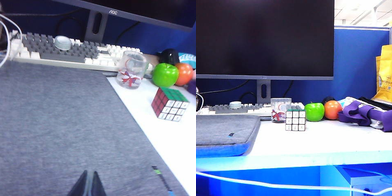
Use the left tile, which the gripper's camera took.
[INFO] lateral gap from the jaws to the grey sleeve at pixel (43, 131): Left by 91 mm.
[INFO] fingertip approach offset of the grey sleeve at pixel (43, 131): 157 mm.
